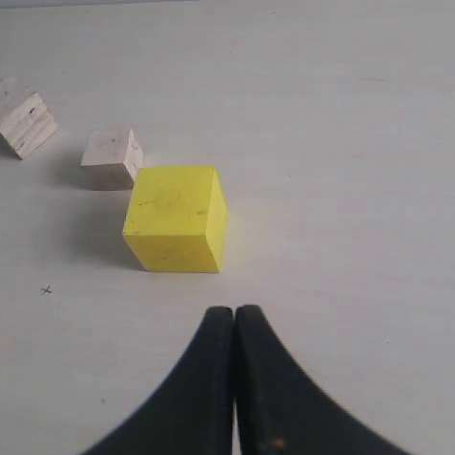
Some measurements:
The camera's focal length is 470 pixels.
Horizontally in the photo, is the path from the small wood cube located at (12, 110) to the yellow cube located at (177, 210) to the right or to the left?
Answer:
right
To get the yellow cube located at (177, 210) onto the small wood cube located at (12, 110), is the required image direction down or up?
Answer:
up
